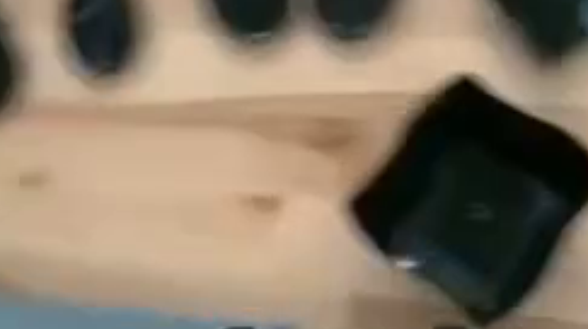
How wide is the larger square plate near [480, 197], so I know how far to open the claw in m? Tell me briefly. About 0.088 m across.
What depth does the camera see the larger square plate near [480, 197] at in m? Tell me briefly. 0.373 m.
